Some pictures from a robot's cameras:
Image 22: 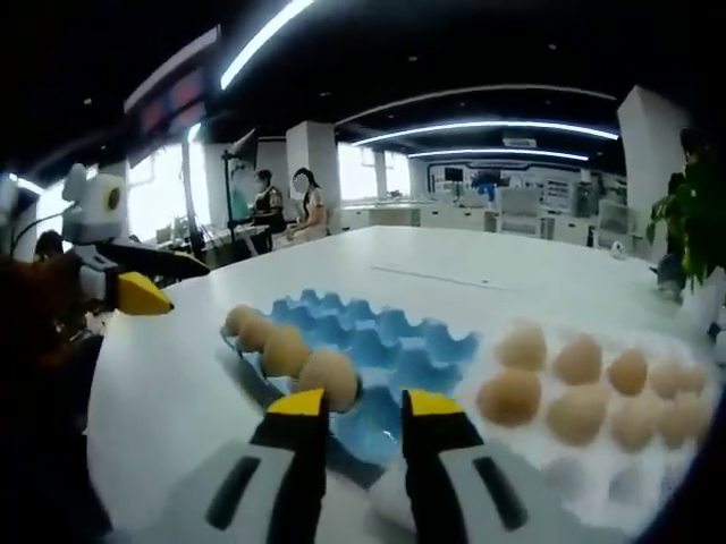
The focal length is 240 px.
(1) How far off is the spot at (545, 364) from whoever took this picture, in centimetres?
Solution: 12.9
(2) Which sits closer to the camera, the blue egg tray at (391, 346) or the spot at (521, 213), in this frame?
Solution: blue egg tray at (391, 346)
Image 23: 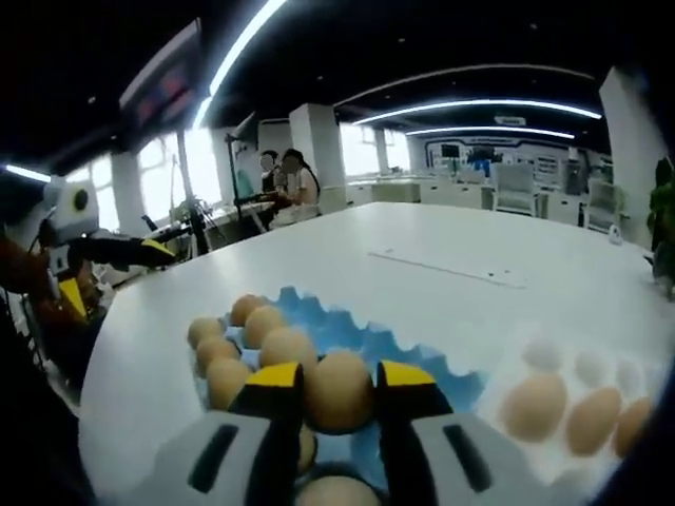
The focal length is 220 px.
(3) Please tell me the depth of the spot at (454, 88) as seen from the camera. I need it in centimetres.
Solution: 287.9
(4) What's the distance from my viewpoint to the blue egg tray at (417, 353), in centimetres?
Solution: 14.4
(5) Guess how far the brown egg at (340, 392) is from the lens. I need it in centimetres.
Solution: 8.7
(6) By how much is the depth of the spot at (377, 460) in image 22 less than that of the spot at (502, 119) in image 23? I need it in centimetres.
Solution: 363.6
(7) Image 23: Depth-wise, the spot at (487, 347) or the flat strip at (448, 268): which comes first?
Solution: spot at (487, 347)
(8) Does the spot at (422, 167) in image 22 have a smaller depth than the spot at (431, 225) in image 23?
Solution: no
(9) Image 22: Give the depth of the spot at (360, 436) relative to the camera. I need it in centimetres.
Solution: 11.4
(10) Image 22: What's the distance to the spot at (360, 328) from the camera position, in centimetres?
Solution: 20.5
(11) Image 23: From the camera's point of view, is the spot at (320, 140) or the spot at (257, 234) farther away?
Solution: spot at (320, 140)
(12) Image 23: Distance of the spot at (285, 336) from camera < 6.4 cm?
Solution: no
